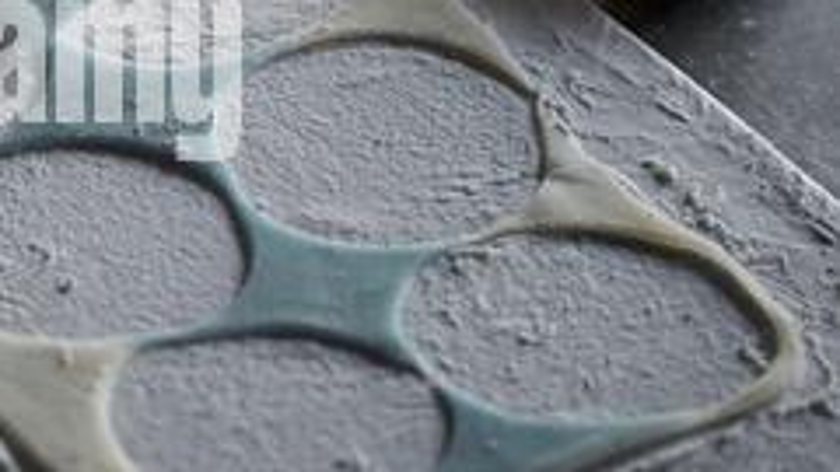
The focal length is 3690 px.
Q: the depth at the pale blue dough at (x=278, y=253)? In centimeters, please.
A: about 97.7 centimeters
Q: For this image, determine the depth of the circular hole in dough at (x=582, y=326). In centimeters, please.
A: about 95.9 centimeters
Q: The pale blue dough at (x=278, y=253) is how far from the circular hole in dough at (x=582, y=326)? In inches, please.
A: about 3.2 inches
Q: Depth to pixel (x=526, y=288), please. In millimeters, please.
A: about 969 millimeters
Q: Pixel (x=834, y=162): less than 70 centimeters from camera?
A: no
